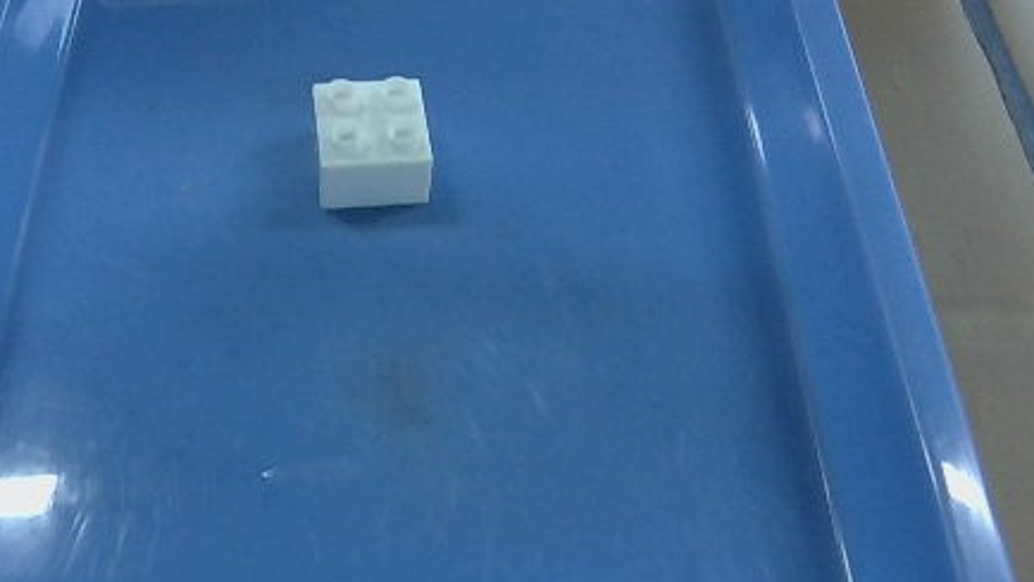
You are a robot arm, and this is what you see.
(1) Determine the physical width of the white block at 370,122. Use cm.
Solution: I'd estimate 3.1cm.
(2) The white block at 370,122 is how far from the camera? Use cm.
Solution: 32.0cm from the camera.
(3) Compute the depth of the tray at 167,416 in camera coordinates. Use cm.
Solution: 28.5cm.
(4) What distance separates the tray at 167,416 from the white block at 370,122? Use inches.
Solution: That's roughly 4.0in.
